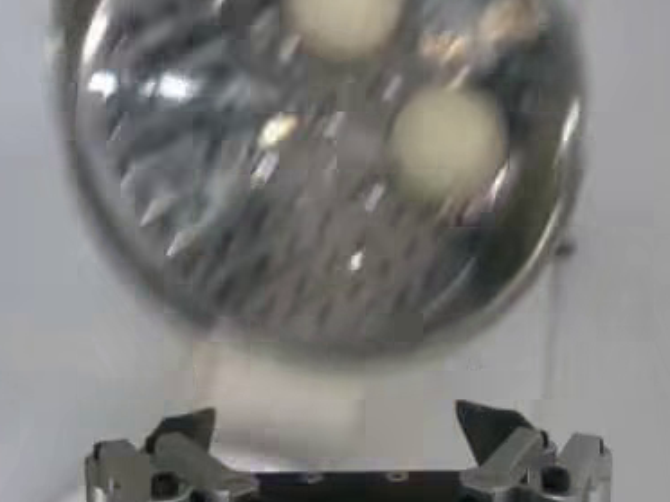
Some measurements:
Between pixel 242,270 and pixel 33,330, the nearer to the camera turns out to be pixel 242,270.
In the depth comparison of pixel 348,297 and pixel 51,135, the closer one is pixel 348,297.
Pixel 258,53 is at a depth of 36.9 centimetres.
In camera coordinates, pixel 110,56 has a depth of 33.5 centimetres.
